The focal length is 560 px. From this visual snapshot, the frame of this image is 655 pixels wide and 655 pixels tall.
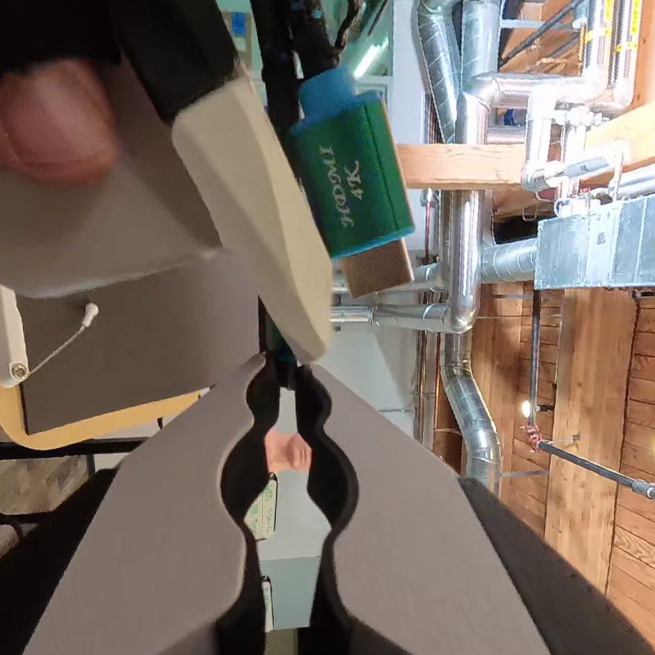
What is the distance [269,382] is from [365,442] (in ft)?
0.11

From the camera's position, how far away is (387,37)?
178.73 inches

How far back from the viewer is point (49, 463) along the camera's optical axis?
3.46m

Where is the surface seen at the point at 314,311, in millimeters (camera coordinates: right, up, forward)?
(-3, 2, 117)

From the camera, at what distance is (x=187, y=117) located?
0.306 ft

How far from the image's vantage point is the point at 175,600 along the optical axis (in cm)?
6.6

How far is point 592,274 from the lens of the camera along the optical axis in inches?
95.06

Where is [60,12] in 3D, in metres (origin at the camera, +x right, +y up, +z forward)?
(-0.040, 0.045, 0.090)

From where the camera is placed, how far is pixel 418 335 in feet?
16.36

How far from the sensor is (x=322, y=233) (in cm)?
12.4

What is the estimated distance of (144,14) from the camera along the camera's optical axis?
3.52 inches

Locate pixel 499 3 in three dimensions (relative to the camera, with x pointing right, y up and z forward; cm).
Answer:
(95.1, 178.4, 366.5)

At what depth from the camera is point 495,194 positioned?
12.182ft
